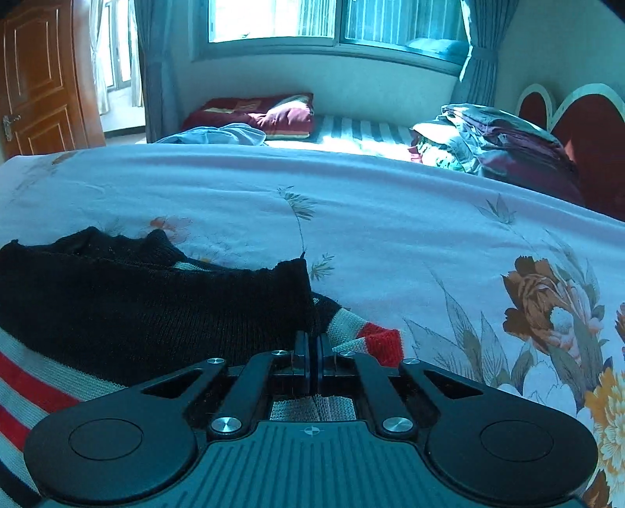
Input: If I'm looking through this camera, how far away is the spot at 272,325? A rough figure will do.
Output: 15 cm
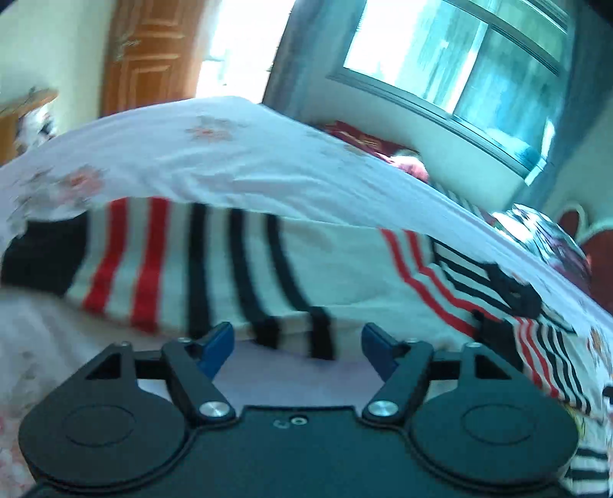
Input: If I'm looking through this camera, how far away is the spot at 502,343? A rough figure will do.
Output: 26 cm
